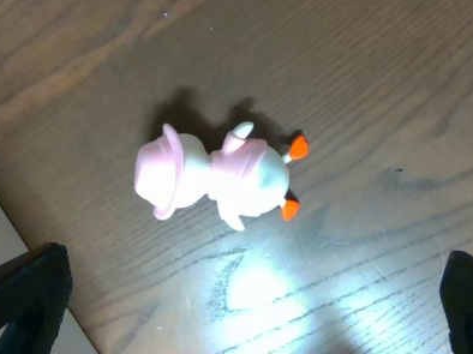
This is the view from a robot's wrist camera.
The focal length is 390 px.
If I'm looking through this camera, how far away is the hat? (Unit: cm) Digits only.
25.5
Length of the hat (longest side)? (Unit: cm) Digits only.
5.5
